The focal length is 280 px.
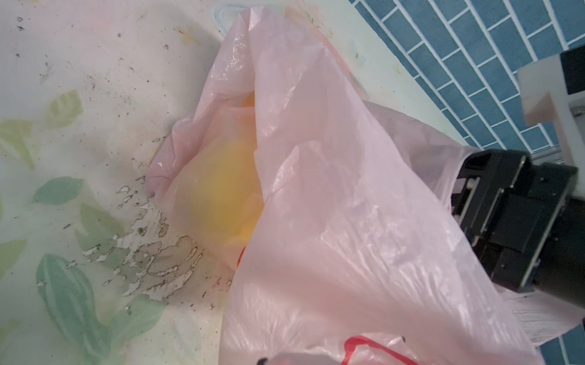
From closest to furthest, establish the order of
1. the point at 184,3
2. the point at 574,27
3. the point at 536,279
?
the point at 536,279, the point at 184,3, the point at 574,27

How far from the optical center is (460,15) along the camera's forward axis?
0.589m

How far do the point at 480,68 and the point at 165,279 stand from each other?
0.753m

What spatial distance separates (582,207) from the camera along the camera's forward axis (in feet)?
0.468

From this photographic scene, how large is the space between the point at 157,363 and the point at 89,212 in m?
0.103

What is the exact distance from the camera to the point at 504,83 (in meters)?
0.686

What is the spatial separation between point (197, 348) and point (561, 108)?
0.268 metres

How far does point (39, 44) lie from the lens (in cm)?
18.5

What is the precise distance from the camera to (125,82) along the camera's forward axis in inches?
8.46

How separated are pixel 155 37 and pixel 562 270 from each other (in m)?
0.314

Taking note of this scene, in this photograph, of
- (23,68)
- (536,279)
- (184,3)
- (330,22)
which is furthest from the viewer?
(330,22)

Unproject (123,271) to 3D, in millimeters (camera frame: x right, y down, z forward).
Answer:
(-113, 55, 169)

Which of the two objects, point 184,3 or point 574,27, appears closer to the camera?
point 184,3

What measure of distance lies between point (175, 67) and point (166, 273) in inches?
6.74

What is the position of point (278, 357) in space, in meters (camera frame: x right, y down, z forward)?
(-0.005, 0.054, 0.085)

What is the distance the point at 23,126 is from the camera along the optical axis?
6.38 inches

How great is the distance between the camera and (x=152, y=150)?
21.0 cm

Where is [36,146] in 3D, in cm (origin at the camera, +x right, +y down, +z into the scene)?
(-16.1, -2.2, 16.3)

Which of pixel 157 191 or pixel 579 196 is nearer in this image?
pixel 579 196

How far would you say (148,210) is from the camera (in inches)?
7.59

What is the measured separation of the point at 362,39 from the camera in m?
0.546

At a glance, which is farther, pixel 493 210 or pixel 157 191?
pixel 157 191

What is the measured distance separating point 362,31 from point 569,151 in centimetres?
45.1
